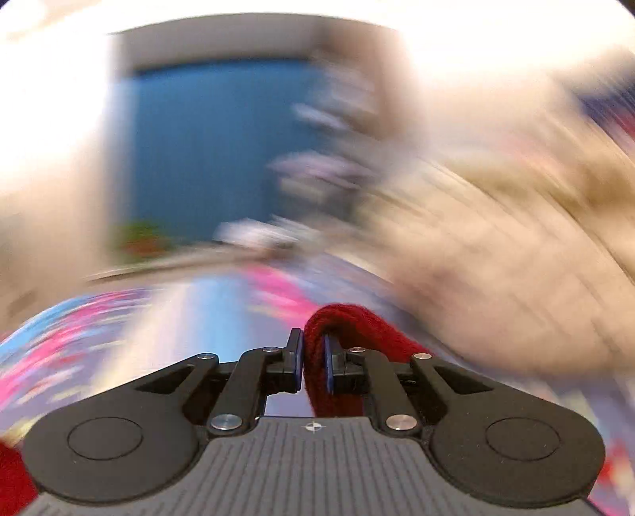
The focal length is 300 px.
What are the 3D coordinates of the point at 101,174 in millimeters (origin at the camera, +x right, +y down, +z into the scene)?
(-1497, -649, 1628)

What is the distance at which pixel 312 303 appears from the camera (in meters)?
0.818

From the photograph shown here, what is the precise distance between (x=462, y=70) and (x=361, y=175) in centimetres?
105.9

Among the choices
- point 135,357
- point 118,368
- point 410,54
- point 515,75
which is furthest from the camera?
point 410,54

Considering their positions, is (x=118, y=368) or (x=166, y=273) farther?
(x=166, y=273)

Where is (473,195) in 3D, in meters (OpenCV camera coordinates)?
(0.277, -0.123, 0.455)

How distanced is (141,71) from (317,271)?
239.0cm

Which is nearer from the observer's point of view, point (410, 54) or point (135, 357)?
point (135, 357)

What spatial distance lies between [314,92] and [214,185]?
1213 mm

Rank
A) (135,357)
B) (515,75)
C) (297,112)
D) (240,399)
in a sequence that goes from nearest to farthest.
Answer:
(240,399), (135,357), (515,75), (297,112)

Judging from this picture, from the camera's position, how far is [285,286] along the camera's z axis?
101.4 centimetres

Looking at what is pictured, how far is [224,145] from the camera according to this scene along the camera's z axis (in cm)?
220.0

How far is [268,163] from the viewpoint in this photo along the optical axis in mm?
2320

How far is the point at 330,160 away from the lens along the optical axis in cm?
206.1

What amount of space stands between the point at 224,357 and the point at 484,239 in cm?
49.6

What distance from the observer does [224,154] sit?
2.213 metres

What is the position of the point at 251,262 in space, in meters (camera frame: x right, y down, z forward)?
(-0.378, -0.025, 1.779)

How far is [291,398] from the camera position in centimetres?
38.0

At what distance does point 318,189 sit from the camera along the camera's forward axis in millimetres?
1923

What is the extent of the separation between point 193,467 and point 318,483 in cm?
2.3

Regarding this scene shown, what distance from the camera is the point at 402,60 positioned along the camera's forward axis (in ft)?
6.061

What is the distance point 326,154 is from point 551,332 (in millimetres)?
2417

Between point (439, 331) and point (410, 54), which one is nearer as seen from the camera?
point (439, 331)
